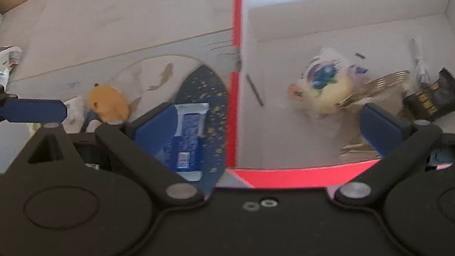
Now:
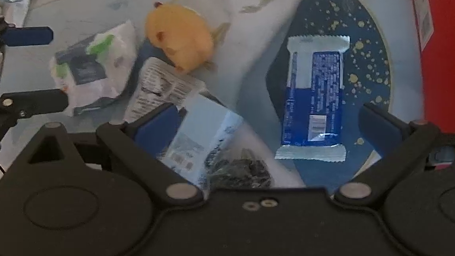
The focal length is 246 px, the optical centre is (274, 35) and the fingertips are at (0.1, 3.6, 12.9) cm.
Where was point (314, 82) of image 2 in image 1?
[182, 132]
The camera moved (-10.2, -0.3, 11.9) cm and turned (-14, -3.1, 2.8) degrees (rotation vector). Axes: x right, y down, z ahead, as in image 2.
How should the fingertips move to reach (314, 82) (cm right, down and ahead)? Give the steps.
In image 1: (182, 132)
Lens distortion: too large to triangulate
Depth ≈ 19.9 cm
Right of the camera = (x - centre x) * depth / focal length = (314 - 274) * 19.9 / 246 = 3.2 cm
Down from the camera = (y - centre y) * depth / focal length = (82 - 35) * 19.9 / 246 = 3.8 cm
Offset = (right, down, depth) - fingertips = (3.2, 3.8, 19.9) - (0.1, 3.6, 12.9) = (3.1, 0.2, 7.0) cm
Between the fingers? no
